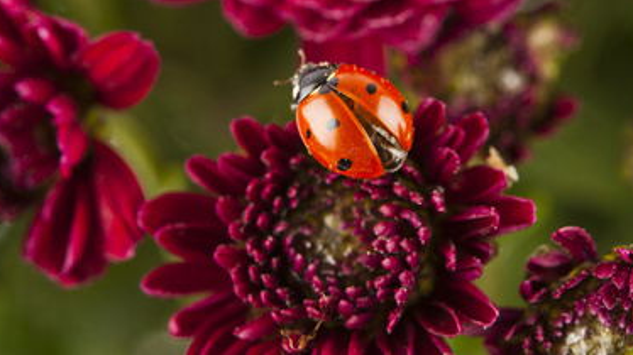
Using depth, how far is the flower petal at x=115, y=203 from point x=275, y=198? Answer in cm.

~1.2 cm

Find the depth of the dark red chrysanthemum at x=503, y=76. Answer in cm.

~8.8 cm

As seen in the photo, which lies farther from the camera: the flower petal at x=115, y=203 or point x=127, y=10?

point x=127, y=10

